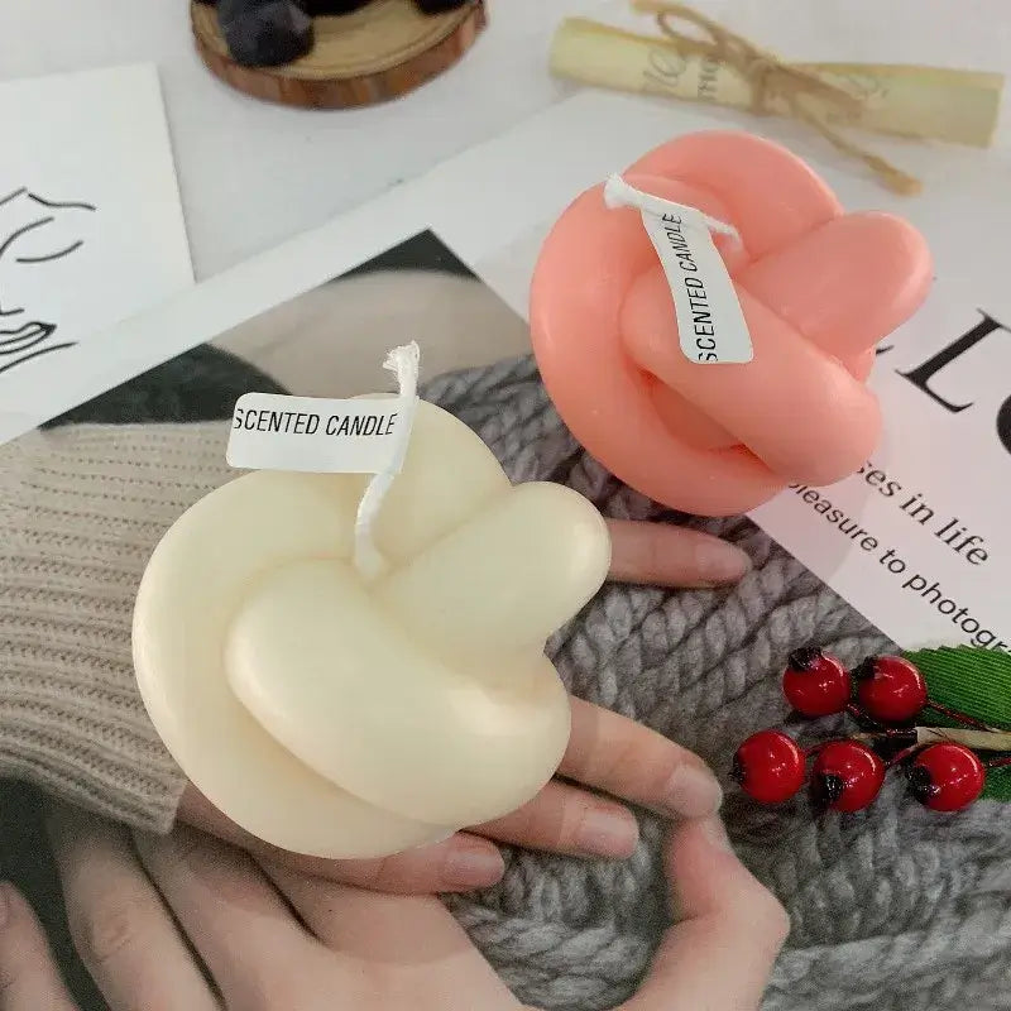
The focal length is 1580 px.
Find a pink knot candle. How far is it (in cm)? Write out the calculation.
Location: (781, 303)
Opposite edges: (557, 402), (921, 239)
Apparent size = √((921 - 557)² + (402 - 239)²) = 399 px
True size ≈ 5.7 cm
Distance from the camera = focal length · true size / apparent size = 1580 · 5.7 / 399 = 22.6 cm
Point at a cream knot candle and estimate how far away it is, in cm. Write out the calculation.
Location: (365, 635)
Opposite edges: (176, 760), (581, 498)
Apparent size = √((581 - 176)² + (760 - 498)²) = 482 px
True size ≈ 5.9 cm
Distance from the camera = focal length · true size / apparent size = 1580 · 5.9 / 482 = 19.3 cm
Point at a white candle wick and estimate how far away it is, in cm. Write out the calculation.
Location: (384, 477)
Opposite edges: (364, 578), (412, 340)
Apparent size = √((412 - 364)² + (578 - 340)²) = 243 px
True size ≈ 3.0 cm
Distance from the camera = focal length · true size / apparent size = 1580 · 3.0 / 243 = 19.5 cm
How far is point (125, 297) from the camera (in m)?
0.283
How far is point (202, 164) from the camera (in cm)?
29.8
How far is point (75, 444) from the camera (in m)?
0.265
